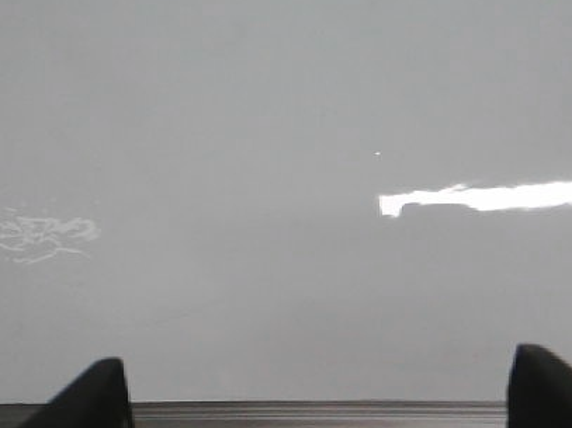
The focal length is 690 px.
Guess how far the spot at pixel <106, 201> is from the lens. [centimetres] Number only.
38.9
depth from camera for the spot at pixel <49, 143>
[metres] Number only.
0.395
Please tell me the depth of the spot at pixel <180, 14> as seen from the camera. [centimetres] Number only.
37.5
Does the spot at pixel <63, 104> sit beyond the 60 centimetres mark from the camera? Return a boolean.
false
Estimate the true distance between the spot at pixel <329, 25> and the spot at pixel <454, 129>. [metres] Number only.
0.084
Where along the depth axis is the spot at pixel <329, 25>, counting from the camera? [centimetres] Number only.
35.7
